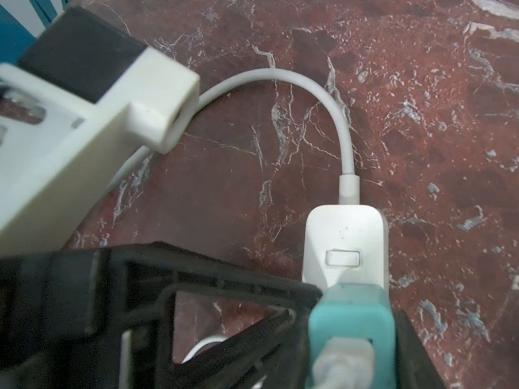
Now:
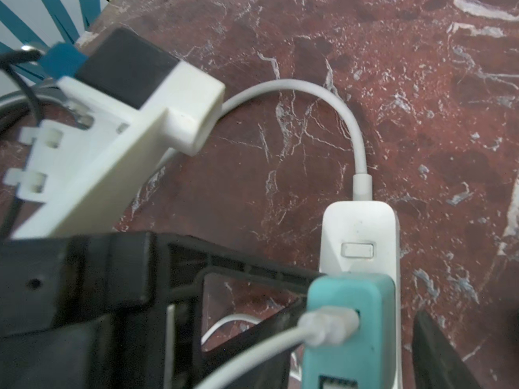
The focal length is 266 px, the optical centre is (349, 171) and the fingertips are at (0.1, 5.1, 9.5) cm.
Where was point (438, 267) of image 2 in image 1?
[446, 299]
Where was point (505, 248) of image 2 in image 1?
out of view
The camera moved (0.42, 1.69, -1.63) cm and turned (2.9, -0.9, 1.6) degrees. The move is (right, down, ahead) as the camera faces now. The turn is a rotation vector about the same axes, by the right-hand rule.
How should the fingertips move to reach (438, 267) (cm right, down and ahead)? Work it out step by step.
In image 1: (446, 299)
Lens distortion: small
Corrected for the turn = (446, 299) rotated by (-2.9, 0.9, -1.6) degrees = (457, 314)
Disparity in y = 314 - 267 = 47 px
Pixels from centre = 314 - 171 = 143 px
Depth = (focal length * move down - pixels from centre * move ahead) / disparity = (266 * 1.69 - 143 * (-1.63)) / 47 = (449.54 - (-233.09)) / 47 = 682.63 / 47 = 14.5 cm
Right of the camera ~ 4.9 cm
Down from the camera ~ 4.9 cm
From the fingertips = (right, down, depth) - fingertips = (4.9, 4.9, 14.5) - (0.1, 5.1, 9.5) = (4.8, -0.2, 5.0) cm
Would the fingertips close on that exact spot? no
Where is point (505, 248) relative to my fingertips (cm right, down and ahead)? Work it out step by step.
In image 1: out of view, so can't triangulate
Depth by eye ~ 14.5 cm
Right of the camera ~ 8.5 cm
Down from the camera ~ 3.9 cm
From the fingertips = (right, down, depth) - fingertips = (8.5, 3.9, 14.5) - (0.1, 5.1, 9.5) = (8.4, -1.2, 5.0) cm
Would the fingertips close on that exact spot? no
